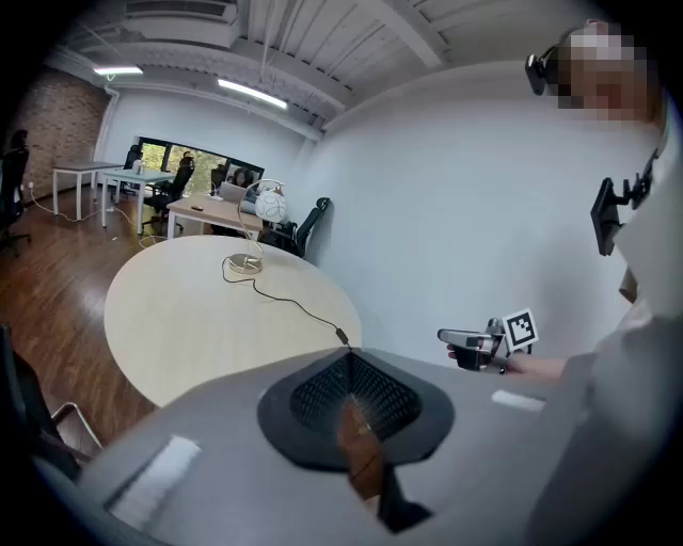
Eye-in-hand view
Q1. Could you figure out which of the spot at pixel column 207, row 171 and the lamp seen at column 268, row 204 is farther away? Reply in plain English.
A1. The spot at pixel column 207, row 171, it's more distant.

Q2. quick q: the spot at pixel column 216, row 249 farther from cam than the spot at pixel column 285, row 140?
A2. No.

Q3. Please report the distance between the lens and the spot at pixel column 356, row 180. Reply in plain English.
A3. 5 ft, roughly.

Q4. is the spot at pixel column 292, row 199 more distant from the lens than the spot at pixel column 307, row 177
A4. Yes.

